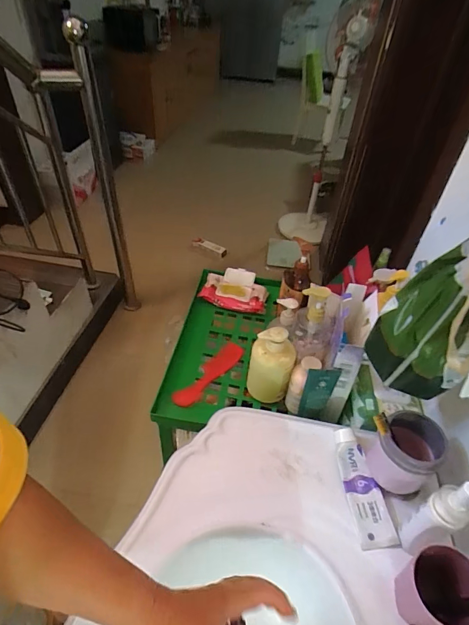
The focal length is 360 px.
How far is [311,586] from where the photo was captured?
0.497 metres

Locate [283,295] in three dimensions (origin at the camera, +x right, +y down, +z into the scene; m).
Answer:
(0.111, -0.038, 0.815)

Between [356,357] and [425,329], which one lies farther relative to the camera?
[356,357]

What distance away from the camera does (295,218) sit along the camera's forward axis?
2.540 m

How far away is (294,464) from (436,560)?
0.220m

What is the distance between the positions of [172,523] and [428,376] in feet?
1.341

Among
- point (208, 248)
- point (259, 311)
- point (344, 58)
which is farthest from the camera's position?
point (208, 248)

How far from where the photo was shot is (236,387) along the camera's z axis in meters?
0.820

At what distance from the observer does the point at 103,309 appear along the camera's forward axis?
180.2cm

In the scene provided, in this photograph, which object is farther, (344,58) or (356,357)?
(344,58)

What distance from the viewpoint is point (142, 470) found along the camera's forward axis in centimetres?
139.5

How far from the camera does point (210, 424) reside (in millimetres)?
622

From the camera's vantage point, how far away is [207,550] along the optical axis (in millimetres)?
521

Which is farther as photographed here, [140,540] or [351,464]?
[351,464]

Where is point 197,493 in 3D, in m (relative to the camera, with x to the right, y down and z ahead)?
(-0.056, 0.275, 0.547)

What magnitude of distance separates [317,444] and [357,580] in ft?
0.603

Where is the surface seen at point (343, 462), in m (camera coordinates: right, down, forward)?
(0.174, 0.240, 0.578)

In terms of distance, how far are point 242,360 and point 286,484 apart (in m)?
0.344

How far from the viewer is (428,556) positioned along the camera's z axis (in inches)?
16.55

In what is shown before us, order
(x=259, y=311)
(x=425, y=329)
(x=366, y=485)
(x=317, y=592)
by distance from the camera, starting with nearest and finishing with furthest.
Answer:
(x=425, y=329), (x=317, y=592), (x=366, y=485), (x=259, y=311)

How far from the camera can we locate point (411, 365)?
474mm

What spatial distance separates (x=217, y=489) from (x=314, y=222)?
2101mm

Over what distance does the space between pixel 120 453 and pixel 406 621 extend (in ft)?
4.004
